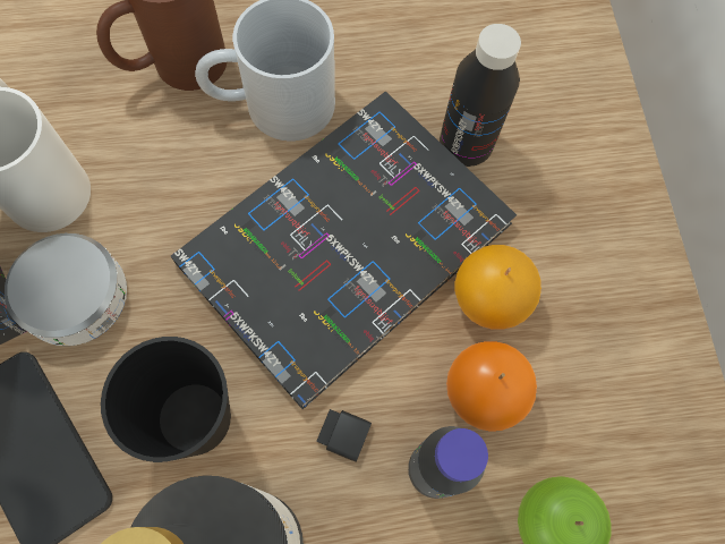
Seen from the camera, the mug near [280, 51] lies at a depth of 61.4 centimeters.
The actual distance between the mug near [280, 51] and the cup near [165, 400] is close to 31.7 centimeters.
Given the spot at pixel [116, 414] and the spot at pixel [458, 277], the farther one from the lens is the spot at pixel [458, 277].
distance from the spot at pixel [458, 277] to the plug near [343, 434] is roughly 14.9 centimeters
